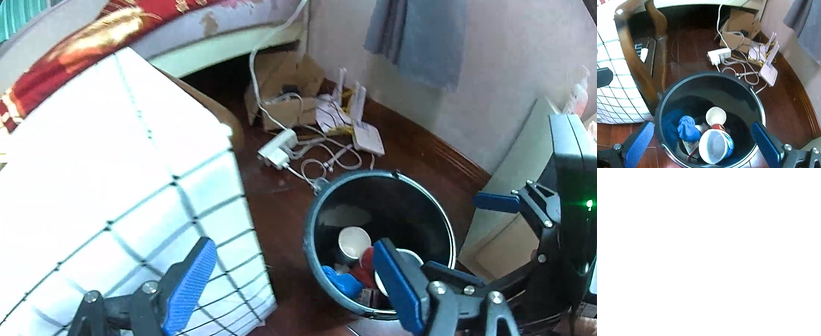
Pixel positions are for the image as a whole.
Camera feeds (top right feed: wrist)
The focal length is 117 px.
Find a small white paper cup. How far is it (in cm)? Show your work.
Pixel: (716, 114)
Endpoints: (705, 117), (726, 114)
Apparent span = sqrt((726 - 705)**2 + (117 - 114)**2) = 21 px
True span ~ 7.3 cm
Distance = focal length * true span / apparent span = 117 * 7.3 / 21 = 40.7 cm
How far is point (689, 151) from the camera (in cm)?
31.4
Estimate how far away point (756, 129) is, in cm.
9.3
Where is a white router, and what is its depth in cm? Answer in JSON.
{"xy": [768, 72], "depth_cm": 58.8}
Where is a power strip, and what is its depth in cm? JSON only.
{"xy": [719, 54], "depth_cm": 63.0}
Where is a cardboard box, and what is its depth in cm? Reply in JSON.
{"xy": [739, 32], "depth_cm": 65.5}
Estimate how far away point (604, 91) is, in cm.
23.3
